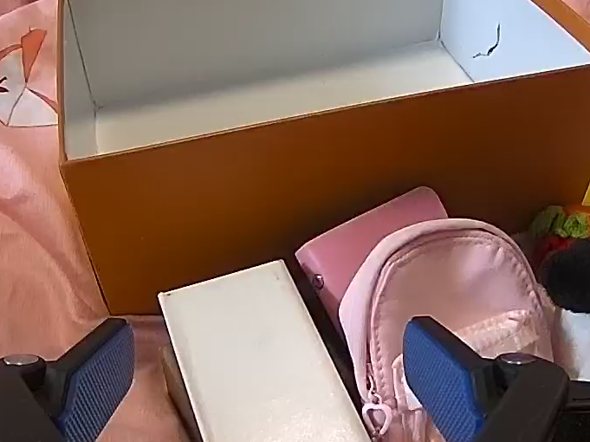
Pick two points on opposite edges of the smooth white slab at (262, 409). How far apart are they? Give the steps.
Actual size ≈ 5.8 cm
Edges: (199, 434), (341, 380)
Apparent size = √((341 − 199)² + (434 − 380)²) = 152 px
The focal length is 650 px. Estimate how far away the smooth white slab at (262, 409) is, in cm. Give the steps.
Depth = focal length × actual size / apparent size = 650 × 5.8 / 152 = 24.8 cm
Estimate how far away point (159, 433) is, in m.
0.271
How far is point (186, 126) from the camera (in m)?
0.464
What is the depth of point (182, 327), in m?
0.266
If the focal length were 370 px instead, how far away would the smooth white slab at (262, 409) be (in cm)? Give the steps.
Depth = focal length × actual size / apparent size = 370 × 5.8 / 152 = 14.1 cm
